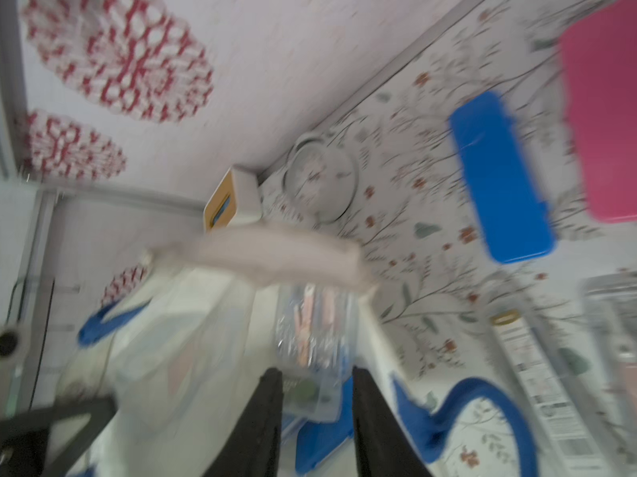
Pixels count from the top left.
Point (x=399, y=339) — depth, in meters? The camera is 0.33 meters from point (x=399, y=339).
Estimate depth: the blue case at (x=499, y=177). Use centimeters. Its depth is about 26 centimeters.
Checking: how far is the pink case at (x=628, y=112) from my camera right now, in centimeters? About 20 centimeters from the camera.
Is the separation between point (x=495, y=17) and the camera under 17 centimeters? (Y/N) N
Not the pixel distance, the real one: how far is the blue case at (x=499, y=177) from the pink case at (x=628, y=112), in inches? Approximately 3 inches.
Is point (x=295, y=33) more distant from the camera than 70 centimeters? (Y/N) N
